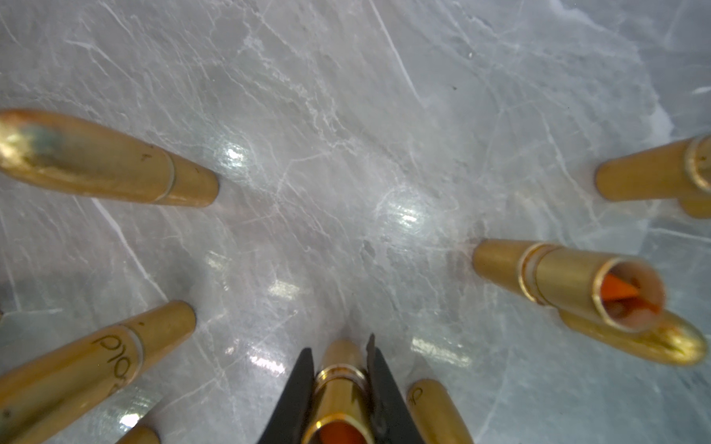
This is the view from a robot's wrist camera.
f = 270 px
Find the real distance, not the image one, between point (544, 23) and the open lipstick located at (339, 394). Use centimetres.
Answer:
Approximately 16.9 cm.
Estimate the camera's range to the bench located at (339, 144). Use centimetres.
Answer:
Approximately 12.3 cm.
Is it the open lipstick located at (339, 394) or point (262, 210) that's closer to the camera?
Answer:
The open lipstick located at (339, 394).
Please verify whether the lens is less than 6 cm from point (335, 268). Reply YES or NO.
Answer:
NO.
